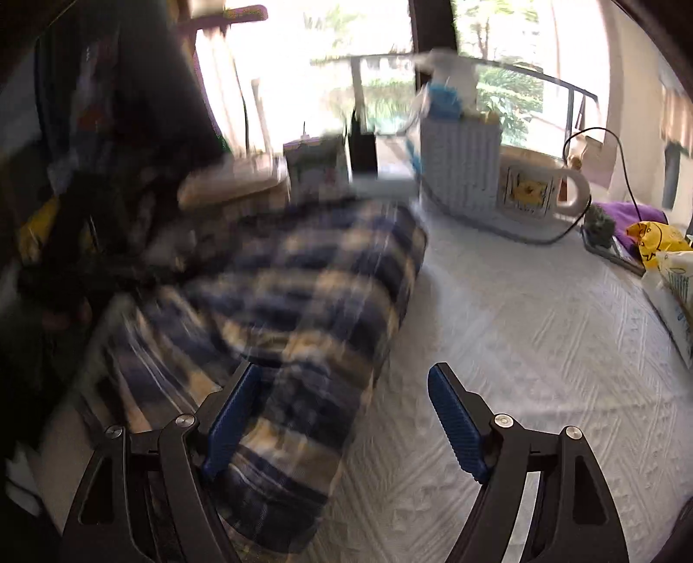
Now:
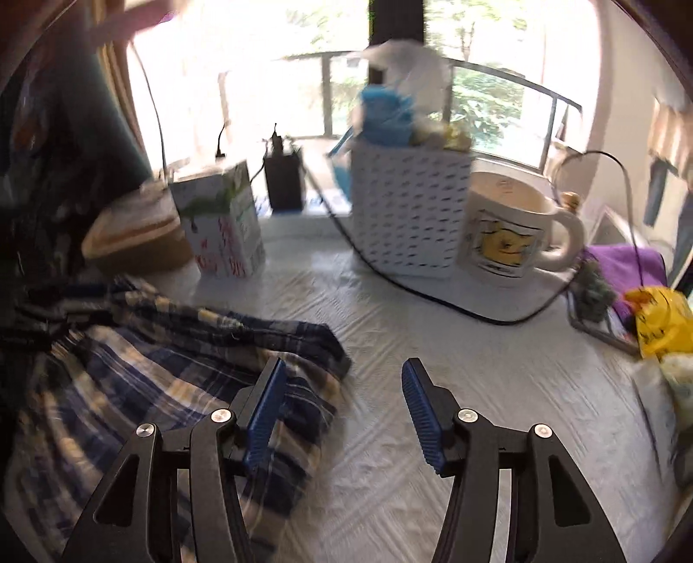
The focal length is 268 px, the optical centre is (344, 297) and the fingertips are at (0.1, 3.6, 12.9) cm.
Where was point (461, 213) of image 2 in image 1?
[496, 170]
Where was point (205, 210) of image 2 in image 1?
[312, 166]
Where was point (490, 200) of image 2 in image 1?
[514, 161]
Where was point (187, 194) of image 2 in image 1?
[297, 153]
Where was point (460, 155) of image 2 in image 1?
[492, 130]
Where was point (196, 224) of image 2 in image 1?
[301, 177]
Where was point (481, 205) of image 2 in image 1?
[509, 164]
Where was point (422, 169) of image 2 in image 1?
[468, 138]
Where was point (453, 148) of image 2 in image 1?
[489, 124]
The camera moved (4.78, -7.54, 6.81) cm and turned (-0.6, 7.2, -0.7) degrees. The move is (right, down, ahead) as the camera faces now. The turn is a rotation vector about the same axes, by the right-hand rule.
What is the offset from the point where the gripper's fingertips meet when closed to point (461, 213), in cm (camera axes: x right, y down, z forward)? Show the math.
Match in image 1: (496, 170)
Lens distortion: too large to triangulate
Depth: about 16.8 cm
Right of the camera: about 8.2 cm
Down from the camera: about -5.9 cm
Offset = (right, down, depth) - fingertips = (8.2, -5.9, 16.8) - (0.1, 3.6, 12.9) = (8.1, -9.5, 3.9) cm
Between the fingers? no
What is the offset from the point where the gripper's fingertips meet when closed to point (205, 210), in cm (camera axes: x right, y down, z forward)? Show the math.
Match in image 1: (312, 166)
Lens distortion: too large to triangulate
Depth: about 17.8 cm
Right of the camera: about -10.7 cm
Down from the camera: about -6.7 cm
Offset = (right, down, depth) - fingertips = (-10.7, -6.7, 17.8) - (0.1, 3.6, 12.9) = (-10.8, -10.3, 4.9) cm
Between the fingers? no
